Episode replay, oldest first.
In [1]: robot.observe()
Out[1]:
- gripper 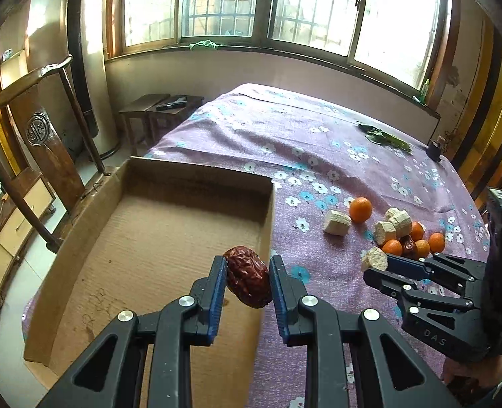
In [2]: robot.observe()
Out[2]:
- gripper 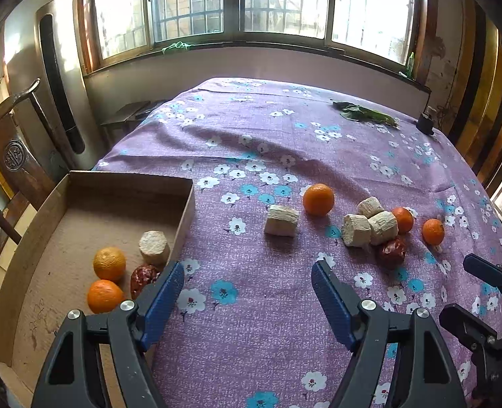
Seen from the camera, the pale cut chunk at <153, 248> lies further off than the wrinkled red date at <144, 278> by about 0.03 m.
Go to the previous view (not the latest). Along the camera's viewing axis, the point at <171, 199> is 0.25 m out.
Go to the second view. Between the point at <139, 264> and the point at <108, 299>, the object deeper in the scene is the point at <139, 264>.
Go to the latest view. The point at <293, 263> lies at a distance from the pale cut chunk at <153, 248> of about 0.13 m.
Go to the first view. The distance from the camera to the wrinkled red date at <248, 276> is 0.12 m.
